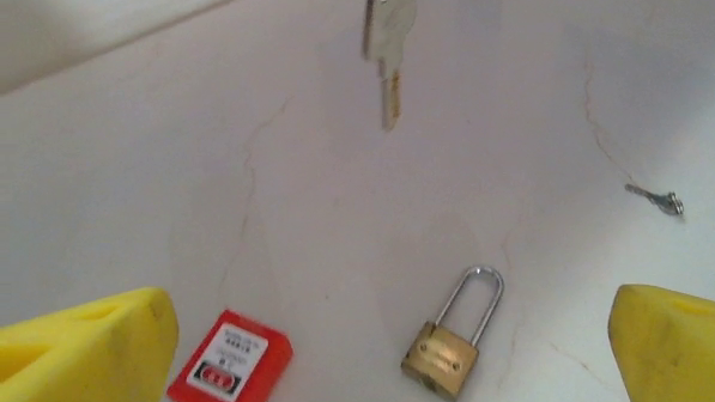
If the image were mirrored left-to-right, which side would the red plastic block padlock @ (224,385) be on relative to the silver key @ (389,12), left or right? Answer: Right
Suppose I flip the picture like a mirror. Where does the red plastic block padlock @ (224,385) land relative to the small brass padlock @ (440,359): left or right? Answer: Right
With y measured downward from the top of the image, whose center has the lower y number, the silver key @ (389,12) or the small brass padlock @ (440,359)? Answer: The silver key
